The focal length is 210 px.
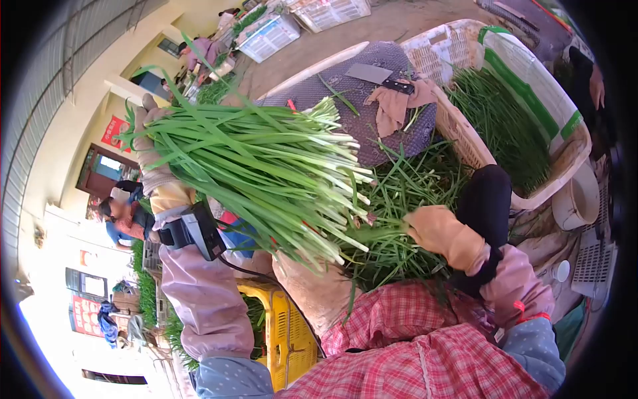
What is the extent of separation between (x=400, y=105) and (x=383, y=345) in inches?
21.08

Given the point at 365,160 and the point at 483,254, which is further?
the point at 365,160

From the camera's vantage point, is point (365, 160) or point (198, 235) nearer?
point (198, 235)

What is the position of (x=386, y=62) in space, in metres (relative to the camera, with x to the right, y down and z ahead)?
(0.242, -0.432, 0.534)

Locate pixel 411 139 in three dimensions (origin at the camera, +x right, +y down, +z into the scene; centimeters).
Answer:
(23.9, -13.3, 43.8)

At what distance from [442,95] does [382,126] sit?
205 mm

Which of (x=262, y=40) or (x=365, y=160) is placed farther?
(x=262, y=40)

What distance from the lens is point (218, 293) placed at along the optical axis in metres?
0.230

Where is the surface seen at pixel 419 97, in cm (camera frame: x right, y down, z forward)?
(27.7, -25.1, 43.3)

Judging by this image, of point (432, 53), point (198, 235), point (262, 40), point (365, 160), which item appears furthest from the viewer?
point (262, 40)

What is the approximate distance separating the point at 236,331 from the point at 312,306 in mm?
260

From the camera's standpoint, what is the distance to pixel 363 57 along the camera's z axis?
0.596m

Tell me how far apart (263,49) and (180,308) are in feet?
7.810

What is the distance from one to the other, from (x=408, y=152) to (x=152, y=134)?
1.612 feet

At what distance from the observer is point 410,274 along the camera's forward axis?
0.410 m

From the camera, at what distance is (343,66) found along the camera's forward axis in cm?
63.1

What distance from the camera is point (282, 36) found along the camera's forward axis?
1673mm

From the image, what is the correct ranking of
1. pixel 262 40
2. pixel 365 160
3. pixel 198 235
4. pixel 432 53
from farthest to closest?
pixel 262 40
pixel 432 53
pixel 365 160
pixel 198 235

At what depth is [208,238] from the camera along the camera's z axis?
0.691 ft

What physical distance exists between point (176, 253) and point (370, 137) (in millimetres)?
481

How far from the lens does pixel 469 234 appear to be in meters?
0.242

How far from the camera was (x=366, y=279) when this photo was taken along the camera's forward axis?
0.512 m

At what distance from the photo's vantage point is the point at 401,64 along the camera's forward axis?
0.507 metres
